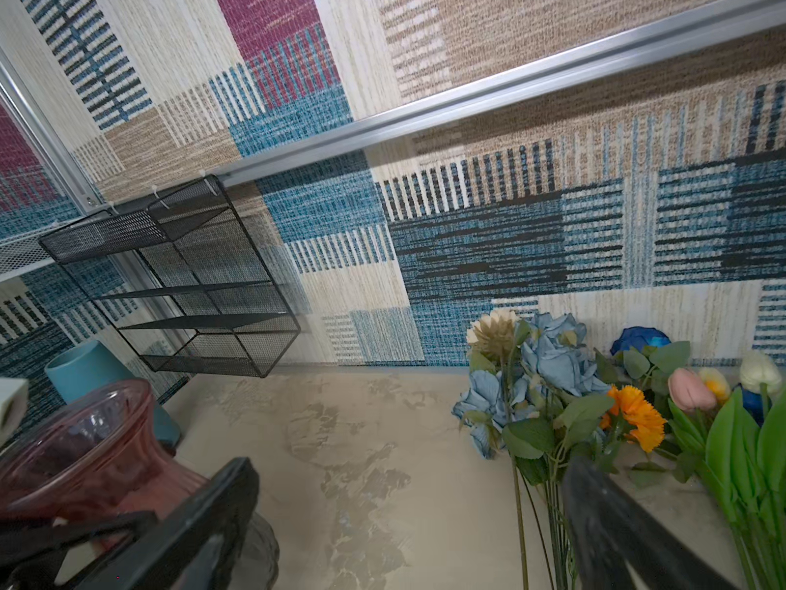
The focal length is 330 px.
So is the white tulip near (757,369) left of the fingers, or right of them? right
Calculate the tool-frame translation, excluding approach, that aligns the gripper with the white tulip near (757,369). 14 inches right / 5 inches down
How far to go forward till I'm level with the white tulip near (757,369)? approximately 9 inches
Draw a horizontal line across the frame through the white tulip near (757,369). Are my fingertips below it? yes
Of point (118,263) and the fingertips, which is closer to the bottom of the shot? the fingertips
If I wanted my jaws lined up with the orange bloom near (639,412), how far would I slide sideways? 9 inches right
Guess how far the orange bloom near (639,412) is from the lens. approximately 14 inches
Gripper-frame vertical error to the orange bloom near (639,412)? 7 inches down
